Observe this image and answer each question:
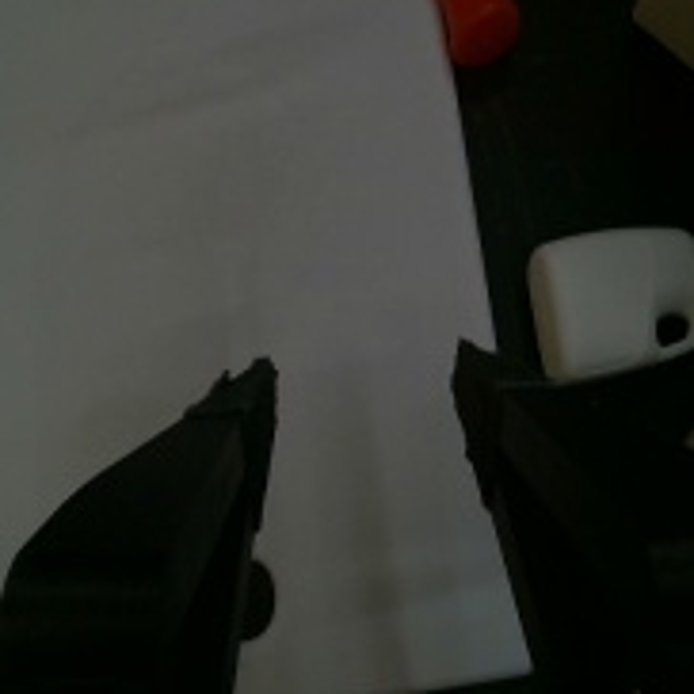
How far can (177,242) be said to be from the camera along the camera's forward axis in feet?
0.83

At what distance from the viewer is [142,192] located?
0.26m

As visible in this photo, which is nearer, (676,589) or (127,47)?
(676,589)

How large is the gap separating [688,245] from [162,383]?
0.21 m

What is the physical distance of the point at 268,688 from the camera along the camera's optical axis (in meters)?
0.21

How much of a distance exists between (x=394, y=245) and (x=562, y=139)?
0.08 m

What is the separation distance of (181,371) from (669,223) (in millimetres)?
203

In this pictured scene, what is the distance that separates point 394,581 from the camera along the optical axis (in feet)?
0.72

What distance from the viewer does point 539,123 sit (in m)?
0.26

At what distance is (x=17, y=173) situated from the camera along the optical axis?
26.4 cm

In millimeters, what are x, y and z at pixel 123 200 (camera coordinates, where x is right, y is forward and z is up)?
(-97, 258, 48)

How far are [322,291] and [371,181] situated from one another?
4.2cm

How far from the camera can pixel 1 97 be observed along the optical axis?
27.3 cm

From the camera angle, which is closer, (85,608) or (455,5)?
(85,608)

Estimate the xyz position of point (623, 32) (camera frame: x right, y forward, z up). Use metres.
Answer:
(0.124, 0.262, 0.105)

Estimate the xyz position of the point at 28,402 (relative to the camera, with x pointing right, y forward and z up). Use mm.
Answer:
(-129, 242, -17)

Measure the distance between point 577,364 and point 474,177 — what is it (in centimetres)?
7.4

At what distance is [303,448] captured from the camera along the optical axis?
232mm

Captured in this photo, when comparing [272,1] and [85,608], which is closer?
[85,608]

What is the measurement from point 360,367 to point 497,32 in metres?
0.12

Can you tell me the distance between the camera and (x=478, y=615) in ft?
0.71
